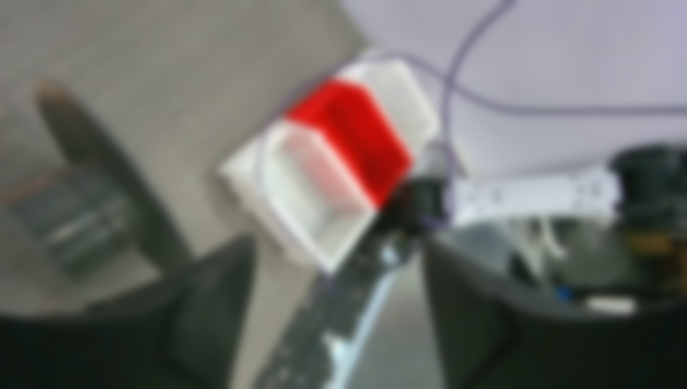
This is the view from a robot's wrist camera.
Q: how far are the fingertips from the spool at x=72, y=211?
20.0 centimeters
